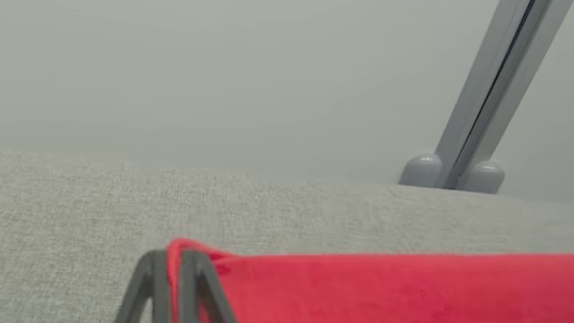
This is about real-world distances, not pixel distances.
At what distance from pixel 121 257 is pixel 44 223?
0.045 meters

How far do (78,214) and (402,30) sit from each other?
0.409 m

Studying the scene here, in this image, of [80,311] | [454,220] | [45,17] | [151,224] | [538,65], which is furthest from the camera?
[538,65]

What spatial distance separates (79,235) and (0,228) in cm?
3.7

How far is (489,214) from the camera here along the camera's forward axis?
0.309 meters

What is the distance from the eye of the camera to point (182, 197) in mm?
264

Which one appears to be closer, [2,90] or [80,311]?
[80,311]

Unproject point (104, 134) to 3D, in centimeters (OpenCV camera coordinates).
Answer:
(-21.4, -3.4, 58.4)

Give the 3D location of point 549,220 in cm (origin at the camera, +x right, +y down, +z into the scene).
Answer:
(14.6, 3.4, 31.6)

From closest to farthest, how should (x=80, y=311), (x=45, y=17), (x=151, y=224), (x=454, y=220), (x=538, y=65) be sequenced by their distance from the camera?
(x=80, y=311) < (x=151, y=224) < (x=454, y=220) < (x=45, y=17) < (x=538, y=65)

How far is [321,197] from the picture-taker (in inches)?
11.36

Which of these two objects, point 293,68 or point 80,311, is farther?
point 293,68

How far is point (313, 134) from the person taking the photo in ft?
1.977

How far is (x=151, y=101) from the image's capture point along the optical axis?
1.856ft

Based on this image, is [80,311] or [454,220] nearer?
[80,311]

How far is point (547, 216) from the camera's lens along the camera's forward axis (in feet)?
1.053

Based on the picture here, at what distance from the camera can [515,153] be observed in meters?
0.636

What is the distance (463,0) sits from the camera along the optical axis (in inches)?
21.37

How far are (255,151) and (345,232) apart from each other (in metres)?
0.358

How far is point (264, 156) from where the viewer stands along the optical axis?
61.1cm

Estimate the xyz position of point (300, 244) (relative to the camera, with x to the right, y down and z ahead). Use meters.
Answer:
(0.006, 0.038, 0.239)

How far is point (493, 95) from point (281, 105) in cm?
22.3

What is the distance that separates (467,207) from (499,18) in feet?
1.019
